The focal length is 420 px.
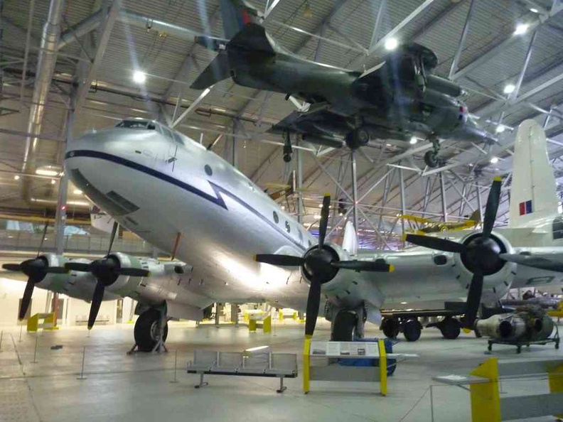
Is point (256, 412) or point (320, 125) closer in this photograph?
point (256, 412)

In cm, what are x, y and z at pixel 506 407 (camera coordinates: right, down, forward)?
(280, 244, 524)

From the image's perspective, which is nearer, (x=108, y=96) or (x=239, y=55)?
(x=239, y=55)

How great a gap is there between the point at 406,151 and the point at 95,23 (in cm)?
2125

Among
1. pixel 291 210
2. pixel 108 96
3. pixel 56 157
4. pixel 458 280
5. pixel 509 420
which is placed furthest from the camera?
pixel 291 210

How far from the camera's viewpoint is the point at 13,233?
2823cm

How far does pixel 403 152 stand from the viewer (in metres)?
31.2

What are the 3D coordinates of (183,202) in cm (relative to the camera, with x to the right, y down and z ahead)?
(-222, -20, 952)

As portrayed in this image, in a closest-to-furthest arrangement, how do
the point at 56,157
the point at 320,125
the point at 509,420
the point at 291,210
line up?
the point at 509,420
the point at 320,125
the point at 56,157
the point at 291,210

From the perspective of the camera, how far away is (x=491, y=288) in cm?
914

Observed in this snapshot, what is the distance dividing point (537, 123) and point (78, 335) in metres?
22.9

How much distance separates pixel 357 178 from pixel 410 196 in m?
7.42

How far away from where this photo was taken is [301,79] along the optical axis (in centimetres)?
1428

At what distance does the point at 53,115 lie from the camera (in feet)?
81.8

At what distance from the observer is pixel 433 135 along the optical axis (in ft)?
57.1

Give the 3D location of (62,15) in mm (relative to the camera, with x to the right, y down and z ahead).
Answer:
(-8473, -7564, 16344)

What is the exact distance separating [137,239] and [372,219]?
75.0ft

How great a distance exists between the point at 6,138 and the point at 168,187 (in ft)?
80.3

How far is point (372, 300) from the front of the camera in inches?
457

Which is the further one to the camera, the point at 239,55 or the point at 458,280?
the point at 239,55

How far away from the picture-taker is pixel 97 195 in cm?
912

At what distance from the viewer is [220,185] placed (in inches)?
405

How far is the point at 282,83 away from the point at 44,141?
2149 centimetres
